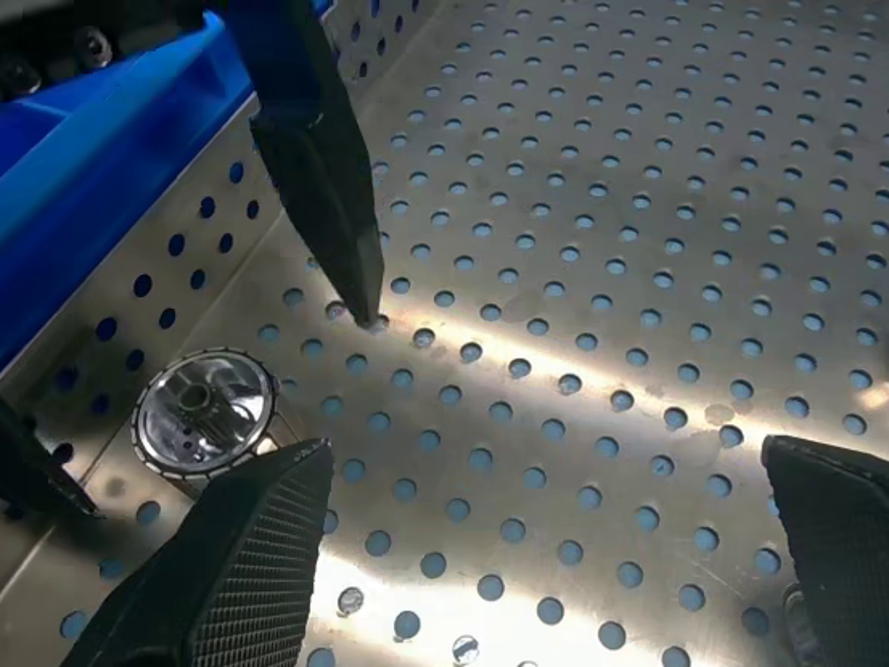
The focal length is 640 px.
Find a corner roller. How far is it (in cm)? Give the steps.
Pixel: (203, 413)
Edge pixels: (137, 454), (278, 379)
Apparent size = √((278 - 137)² + (454 - 379)²) = 160 px
True size ≈ 3.9 cm
Distance from the camera = focal length × true size / apparent size = 640 × 3.9 / 160 = 15.6 cm
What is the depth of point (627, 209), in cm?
23.3
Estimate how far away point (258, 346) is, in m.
0.20
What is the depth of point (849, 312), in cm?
20.8
